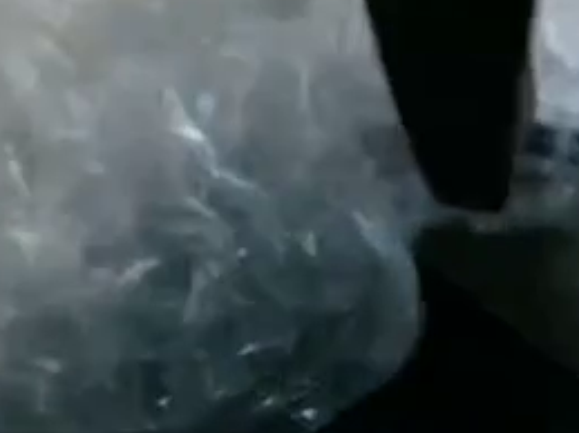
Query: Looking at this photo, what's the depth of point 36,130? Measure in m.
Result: 0.137 m from the camera.
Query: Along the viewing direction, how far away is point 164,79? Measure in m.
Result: That's 0.133 m.
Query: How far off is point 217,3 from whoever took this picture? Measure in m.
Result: The depth is 0.131 m.
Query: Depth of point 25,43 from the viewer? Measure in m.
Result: 0.136 m or so.
